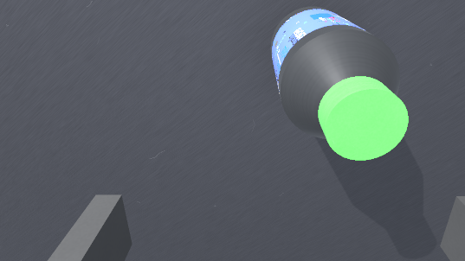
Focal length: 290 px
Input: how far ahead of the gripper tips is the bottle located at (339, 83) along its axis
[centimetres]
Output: 4 centimetres in the pointing direction.
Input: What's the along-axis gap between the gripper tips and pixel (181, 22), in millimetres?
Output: 142 millimetres along the approach axis.
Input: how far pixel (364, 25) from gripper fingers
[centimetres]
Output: Around 16 centimetres, I'd say.
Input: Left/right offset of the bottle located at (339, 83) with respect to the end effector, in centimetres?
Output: 2 centimetres to the right to line up with the bottle located at (339, 83).
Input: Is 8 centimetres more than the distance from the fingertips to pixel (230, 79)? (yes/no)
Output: no
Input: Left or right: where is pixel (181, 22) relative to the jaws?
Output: I'd say left.
